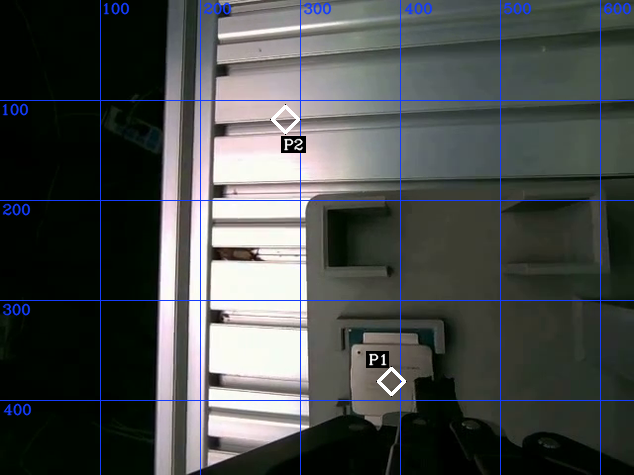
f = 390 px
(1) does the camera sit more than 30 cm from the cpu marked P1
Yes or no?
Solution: No.
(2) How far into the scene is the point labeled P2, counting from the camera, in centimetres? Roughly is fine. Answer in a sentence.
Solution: It's about 24 cm away.
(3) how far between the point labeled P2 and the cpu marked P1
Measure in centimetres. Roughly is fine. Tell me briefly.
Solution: About 16 cm apart.
